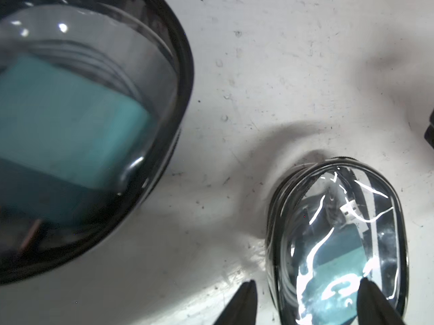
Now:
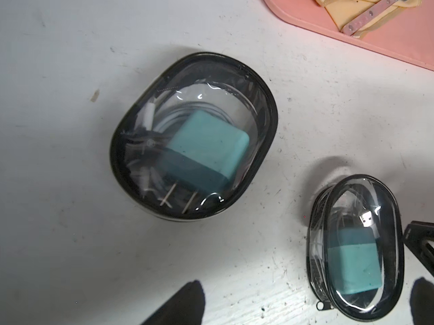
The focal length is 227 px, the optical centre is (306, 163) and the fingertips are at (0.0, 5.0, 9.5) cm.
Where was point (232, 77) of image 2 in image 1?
out of view
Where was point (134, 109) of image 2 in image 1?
out of view
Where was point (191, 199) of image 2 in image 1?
[31, 233]
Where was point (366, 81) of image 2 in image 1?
[364, 4]
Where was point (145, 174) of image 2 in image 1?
out of view
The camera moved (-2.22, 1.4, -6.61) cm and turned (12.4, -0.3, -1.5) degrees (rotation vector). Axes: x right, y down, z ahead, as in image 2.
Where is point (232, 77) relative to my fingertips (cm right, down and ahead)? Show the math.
Same point in image 1: out of view, so can't triangulate
Depth ~ 15.7 cm
Right of the camera ~ -5.1 cm
Down from the camera ~ -5.6 cm
Offset = (right, down, depth) - fingertips = (-5.1, -5.6, 15.7) - (0.0, 5.0, 9.5) = (-5.1, -10.6, 6.2) cm
Between the fingers? no
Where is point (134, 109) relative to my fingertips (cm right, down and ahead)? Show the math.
Same point in image 1: out of view, so can't triangulate
Depth ~ 12.1 cm
Right of the camera ~ -9.2 cm
Down from the camera ~ -2.7 cm
Offset = (right, down, depth) - fingertips = (-9.2, -2.7, 12.1) - (0.0, 5.0, 9.5) = (-9.2, -7.7, 2.6) cm
Between the fingers? no
